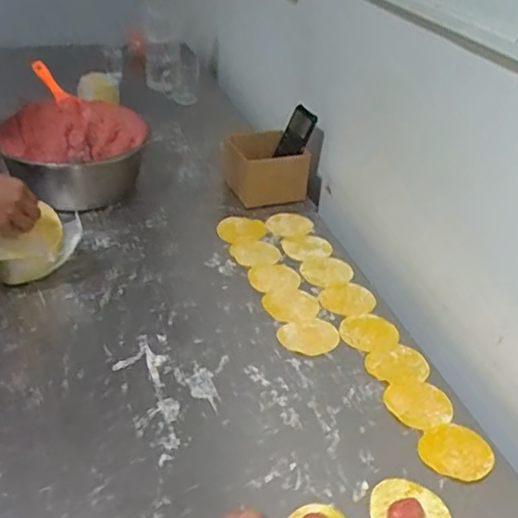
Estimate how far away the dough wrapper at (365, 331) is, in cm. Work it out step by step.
Endpoints: (340, 337), (397, 329)
True span ≈ 8.4 cm
Apparent span = √((397 - 340)² + (337 - 329)²) = 58 px
Focal length ≈ 600 px
Distance from the camera = focal length · true span / apparent span = 600 · 8.4 / 58 = 86.9 cm
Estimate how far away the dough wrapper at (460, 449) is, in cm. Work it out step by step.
Endpoints: (417, 452), (494, 453)
True span ≈ 9.3 cm
Apparent span = √((494 - 417)² + (453 - 452)²) = 77 px
Distance from the camera = focal length · true span / apparent span = 600 · 9.3 / 77 = 72.5 cm
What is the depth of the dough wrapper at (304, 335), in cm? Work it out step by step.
Endpoints: (279, 342), (338, 332)
True span ≈ 8.8 cm
Apparent span = √((338 - 279)² + (342 - 332)²) = 60 px
Distance from the camera = focal length · true span / apparent span = 600 · 8.8 / 60 = 88.0 cm
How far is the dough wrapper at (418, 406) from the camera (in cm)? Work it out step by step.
Endpoints: (385, 405), (452, 405)
True span ≈ 8.8 cm
Apparent span = 452 - 385 = 67 px
Distance from the camera = focal length · true span / apparent span = 600 · 8.8 / 67 = 78.8 cm
